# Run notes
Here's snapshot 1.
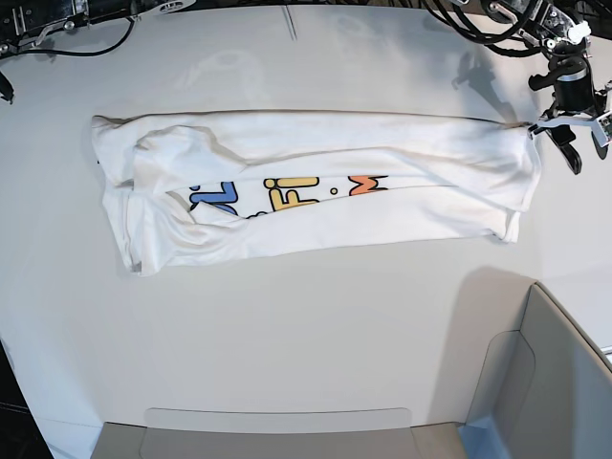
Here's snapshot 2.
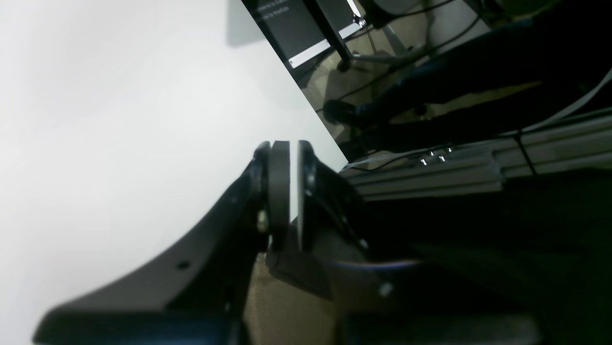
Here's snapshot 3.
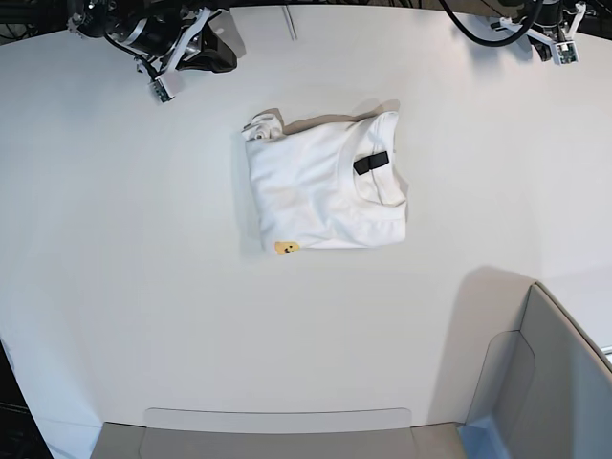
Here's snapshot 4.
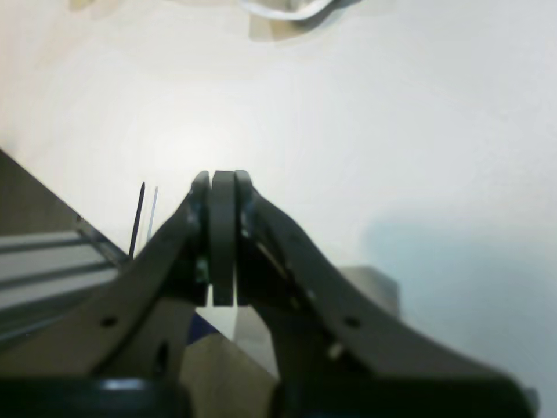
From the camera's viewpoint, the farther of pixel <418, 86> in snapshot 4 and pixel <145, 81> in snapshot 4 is pixel <145, 81> in snapshot 4.
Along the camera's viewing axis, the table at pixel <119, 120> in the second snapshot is 19 cm out.
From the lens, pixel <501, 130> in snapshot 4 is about 12 cm away.
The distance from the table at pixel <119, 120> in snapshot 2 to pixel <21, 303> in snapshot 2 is 13 cm.
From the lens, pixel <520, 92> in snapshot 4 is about 12 cm away.
